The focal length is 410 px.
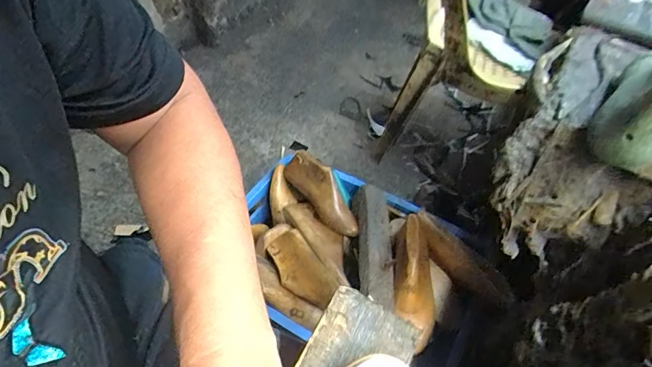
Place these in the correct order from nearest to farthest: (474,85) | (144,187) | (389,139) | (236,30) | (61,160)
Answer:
1. (61,160)
2. (144,187)
3. (474,85)
4. (389,139)
5. (236,30)

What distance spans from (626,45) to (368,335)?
0.487 m

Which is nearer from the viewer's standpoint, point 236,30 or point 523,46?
point 523,46

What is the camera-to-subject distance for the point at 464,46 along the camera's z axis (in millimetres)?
954

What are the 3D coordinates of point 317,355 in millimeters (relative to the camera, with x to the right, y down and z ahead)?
(-7, 148, 351)

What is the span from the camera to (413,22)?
1.619 metres

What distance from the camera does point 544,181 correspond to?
43.4 centimetres

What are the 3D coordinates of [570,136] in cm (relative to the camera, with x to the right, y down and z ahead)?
(23.6, -4.5, 40.3)

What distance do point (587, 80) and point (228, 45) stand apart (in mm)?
1353

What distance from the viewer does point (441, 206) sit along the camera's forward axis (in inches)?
48.26

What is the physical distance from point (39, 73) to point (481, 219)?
1.138 m

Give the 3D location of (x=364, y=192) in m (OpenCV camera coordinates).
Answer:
(0.078, 0.019, 0.826)

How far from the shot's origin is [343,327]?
0.369 metres

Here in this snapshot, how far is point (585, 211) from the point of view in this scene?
453 mm

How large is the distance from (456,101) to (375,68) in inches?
13.41

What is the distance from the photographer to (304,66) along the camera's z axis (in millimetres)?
1620

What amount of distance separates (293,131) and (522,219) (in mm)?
990

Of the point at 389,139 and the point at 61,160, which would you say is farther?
the point at 389,139

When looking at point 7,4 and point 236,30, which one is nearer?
point 7,4

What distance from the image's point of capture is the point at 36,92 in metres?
0.224

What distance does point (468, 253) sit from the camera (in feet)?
2.559

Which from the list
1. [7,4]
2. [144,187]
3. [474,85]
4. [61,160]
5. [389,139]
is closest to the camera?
[7,4]

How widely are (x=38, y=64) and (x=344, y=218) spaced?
627 mm
